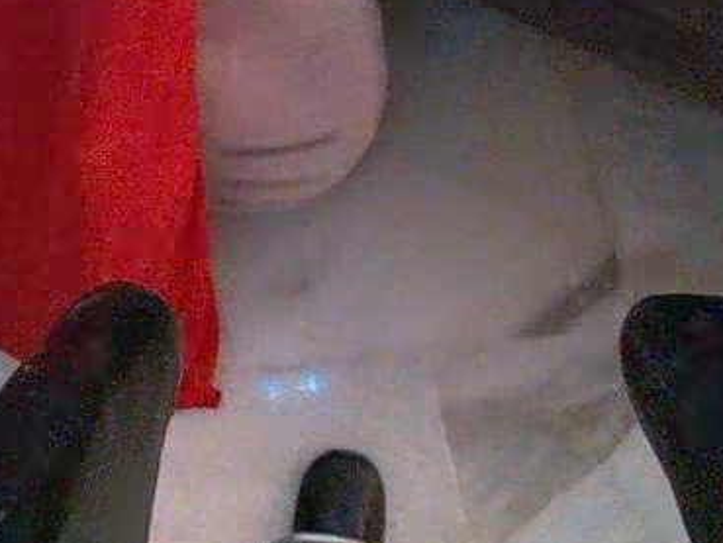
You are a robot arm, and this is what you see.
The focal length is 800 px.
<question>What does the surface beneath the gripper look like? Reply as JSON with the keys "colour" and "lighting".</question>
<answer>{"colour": "pale beige or greyish", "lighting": "dim"}</answer>
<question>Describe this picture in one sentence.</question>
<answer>A blurry close-up shows dark gripper fingers near a red cloth-like item and a rounded pinkish object with crease lines, over a pale surface with small bluish-white spots of light.</answer>
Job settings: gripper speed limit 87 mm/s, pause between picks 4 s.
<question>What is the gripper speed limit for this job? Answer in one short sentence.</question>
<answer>The gripper speed limit is 87 mm/s.</answer>
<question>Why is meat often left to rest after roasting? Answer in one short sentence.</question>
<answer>Resting helps the meat hold on to its juices when it is cut.</answer>
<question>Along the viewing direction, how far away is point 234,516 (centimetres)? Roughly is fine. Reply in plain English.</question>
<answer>The distance between the lens and point 234,516 is 61 cm.</answer>
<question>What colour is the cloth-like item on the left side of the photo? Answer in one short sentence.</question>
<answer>It is bright red.</answer>
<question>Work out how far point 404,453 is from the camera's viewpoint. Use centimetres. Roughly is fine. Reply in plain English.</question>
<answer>Point 404,453 appears at a camera distance of 62 cm.</answer>
